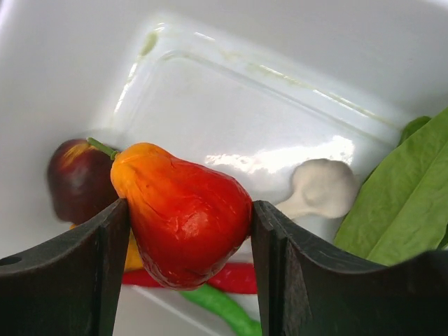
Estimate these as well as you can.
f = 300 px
The red-orange toy fruit at (182, 214) and the red chili at (234, 278) differ in depth, and the closer of them is the red-orange toy fruit.
Relative to the camera, the green pod at (220, 308) sits at a depth of 0.29 m.
The dark purple round at (76, 178) sits 0.27 m from the camera.
In reality, the red-orange toy fruit at (182, 214) is 0.05 m wide.
